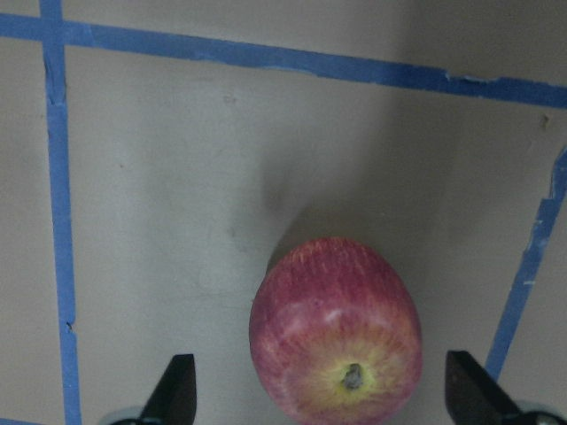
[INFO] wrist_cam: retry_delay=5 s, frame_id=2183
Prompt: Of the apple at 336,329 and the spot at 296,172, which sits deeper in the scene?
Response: It would be the spot at 296,172.

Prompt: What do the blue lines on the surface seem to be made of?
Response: They seem to be strips of adhesive tape.

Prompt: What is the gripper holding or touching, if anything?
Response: The gripper doesn't appear to be holding or touching anything, as there are visible gaps between its fingers and the fruit.

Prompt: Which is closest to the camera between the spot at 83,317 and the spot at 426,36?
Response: The spot at 426,36, it seems.

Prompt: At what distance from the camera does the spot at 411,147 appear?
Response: The spot at 411,147 sits about 19.0 cm away.

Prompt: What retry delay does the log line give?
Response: 5 s

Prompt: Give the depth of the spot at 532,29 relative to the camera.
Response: It's roughly 17.2 cm from the lens.

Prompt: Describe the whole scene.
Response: A round, dark red fruit that looks like an apple sits on a plain greyish-beige surface. Blue strips run along the top and both sides of the area around it. Two dark gripper fingertips are visible at the bottom edge, one on each side of the fruit.

